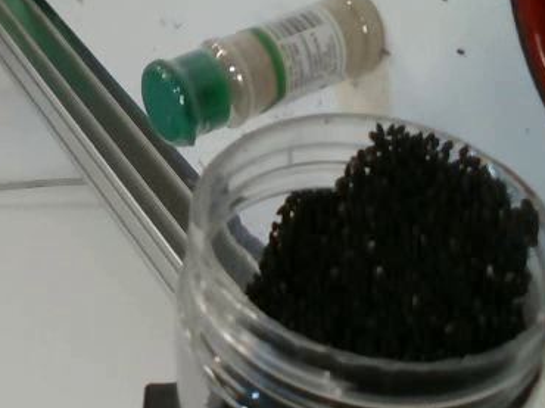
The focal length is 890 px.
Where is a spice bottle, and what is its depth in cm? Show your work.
Position in the image: (208, 89)
Endpoints: (147, 113), (379, 20)
Size in pixels = √((379 − 147)² + (113 − 20)²) = 250 px
Real size ≈ 11.0 cm
Distance = focal length × real size ÷ size in pixels = 890 × 11.0 ÷ 250 = 39.2 cm
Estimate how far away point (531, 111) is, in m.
0.34
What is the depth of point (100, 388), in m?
0.75
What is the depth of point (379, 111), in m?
0.41
